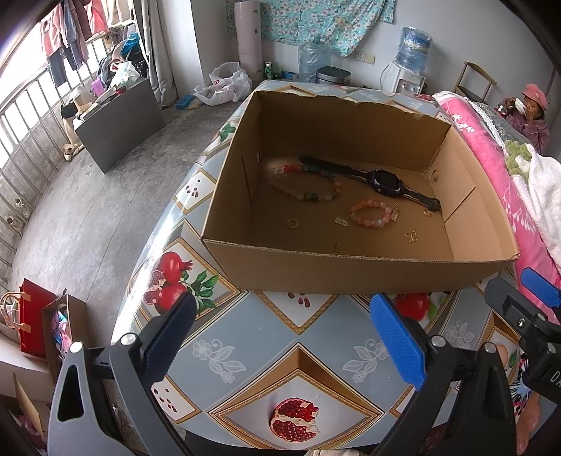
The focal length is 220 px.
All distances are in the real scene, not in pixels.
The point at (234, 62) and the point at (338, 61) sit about 89 centimeters from each other.
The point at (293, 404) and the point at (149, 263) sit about 24 centimeters from each other.
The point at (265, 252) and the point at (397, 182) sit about 25 centimeters from each other.
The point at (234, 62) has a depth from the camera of 126 centimeters.
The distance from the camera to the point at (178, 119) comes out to 123 centimeters.
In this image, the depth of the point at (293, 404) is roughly 17 centimeters.
